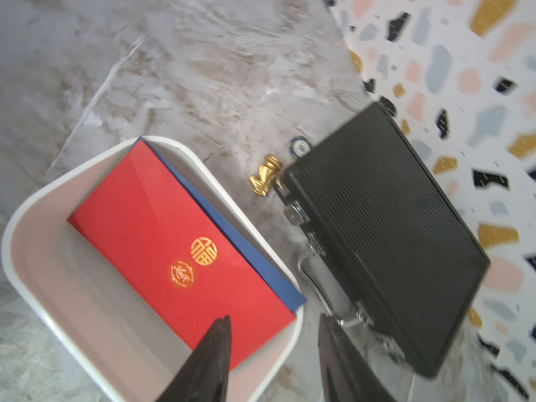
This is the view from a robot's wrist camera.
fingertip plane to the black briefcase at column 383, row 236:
7 in.
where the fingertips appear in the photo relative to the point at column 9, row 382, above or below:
Above.
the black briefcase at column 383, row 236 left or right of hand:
Right.
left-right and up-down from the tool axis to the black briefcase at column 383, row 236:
Right 5 in, down 3 in.
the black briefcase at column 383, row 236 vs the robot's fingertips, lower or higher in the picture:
Higher.
